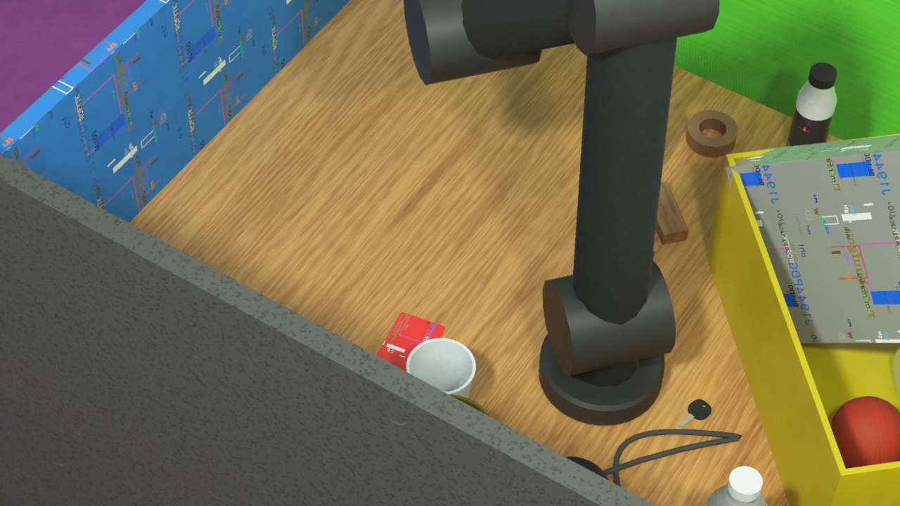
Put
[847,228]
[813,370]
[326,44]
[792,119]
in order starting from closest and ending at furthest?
[847,228] → [813,370] → [792,119] → [326,44]

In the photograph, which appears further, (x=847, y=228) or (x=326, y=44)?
(x=326, y=44)

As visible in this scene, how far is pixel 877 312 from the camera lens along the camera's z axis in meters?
1.815

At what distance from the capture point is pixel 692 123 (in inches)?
83.71

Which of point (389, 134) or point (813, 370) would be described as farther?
point (389, 134)

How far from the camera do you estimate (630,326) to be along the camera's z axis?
179.1 centimetres

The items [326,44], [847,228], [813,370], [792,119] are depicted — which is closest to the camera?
[847,228]

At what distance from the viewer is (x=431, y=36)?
165.8 cm

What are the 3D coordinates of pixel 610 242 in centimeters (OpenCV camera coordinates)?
(15.2, -1.0, 170.0)

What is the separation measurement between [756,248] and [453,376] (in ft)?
1.112

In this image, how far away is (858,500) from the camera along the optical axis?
5.532 feet

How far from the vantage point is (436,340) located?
1848mm

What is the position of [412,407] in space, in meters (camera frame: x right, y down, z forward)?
(-0.026, 0.108, 1.250)

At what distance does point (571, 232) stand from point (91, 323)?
28.80 inches

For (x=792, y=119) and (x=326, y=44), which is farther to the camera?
(x=326, y=44)

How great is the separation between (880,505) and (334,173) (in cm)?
74.7

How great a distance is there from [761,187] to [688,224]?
202mm

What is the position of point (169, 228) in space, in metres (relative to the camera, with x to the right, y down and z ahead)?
(-0.318, -0.027, 2.040)

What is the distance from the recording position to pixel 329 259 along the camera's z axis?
6.608 ft

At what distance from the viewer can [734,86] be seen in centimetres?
238.7

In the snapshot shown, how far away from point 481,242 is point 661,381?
0.280 meters

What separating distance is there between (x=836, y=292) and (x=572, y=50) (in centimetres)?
54.1

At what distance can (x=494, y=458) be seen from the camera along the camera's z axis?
1233 mm
